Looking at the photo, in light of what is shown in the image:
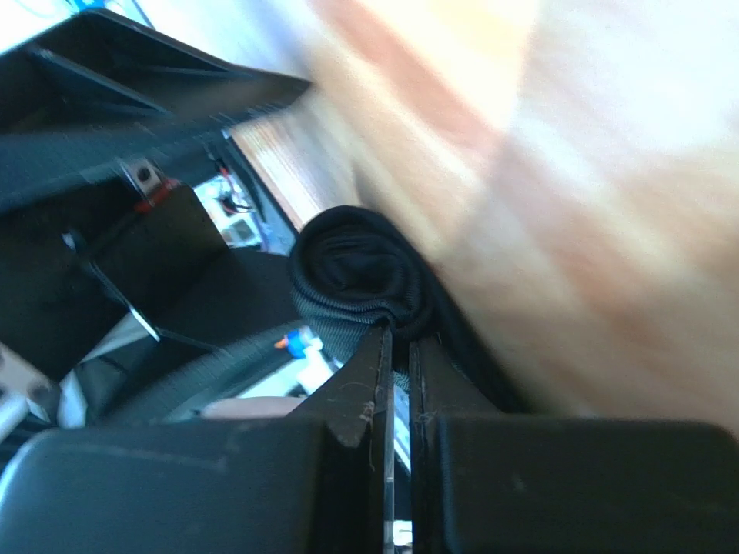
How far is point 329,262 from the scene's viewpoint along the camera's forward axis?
0.149 metres

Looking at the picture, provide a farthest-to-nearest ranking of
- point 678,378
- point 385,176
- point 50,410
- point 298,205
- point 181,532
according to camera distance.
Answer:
point 298,205 > point 50,410 > point 385,176 > point 678,378 > point 181,532

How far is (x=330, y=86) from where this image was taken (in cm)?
12.7

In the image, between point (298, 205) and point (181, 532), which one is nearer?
point (181, 532)

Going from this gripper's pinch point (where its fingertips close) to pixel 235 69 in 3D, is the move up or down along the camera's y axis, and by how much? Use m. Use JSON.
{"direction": "up", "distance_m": 0.075}

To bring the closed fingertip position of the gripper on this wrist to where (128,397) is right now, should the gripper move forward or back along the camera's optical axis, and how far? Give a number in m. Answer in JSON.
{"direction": "forward", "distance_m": 0.036}

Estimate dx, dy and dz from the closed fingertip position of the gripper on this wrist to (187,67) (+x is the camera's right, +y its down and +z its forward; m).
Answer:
(-0.065, -0.079, 0.002)

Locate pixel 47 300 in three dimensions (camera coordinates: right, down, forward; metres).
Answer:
(-0.107, 0.008, 0.173)

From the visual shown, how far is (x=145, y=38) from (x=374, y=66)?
0.095 meters

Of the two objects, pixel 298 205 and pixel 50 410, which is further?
pixel 298 205

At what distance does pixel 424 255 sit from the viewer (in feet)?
0.447

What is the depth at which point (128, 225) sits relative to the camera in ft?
0.630

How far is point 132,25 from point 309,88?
6.0 centimetres

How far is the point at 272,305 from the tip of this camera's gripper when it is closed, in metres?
0.071

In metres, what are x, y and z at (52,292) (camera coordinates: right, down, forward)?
(-0.106, 0.005, 0.174)

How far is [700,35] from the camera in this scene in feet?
0.122

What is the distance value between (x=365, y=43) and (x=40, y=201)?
0.129 meters

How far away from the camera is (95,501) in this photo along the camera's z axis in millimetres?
33

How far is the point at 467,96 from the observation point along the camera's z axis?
0.072m

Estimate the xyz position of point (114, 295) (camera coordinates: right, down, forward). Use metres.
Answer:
(-0.095, 0.007, 0.192)

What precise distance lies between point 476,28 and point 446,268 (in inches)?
2.79

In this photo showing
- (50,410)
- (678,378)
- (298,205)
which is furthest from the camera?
(298,205)

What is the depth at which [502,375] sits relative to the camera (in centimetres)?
13.2

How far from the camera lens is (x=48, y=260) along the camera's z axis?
17.2cm

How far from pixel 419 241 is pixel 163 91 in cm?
8.5

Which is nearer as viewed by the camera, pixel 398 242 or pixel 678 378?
pixel 678 378

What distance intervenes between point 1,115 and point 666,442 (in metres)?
0.173
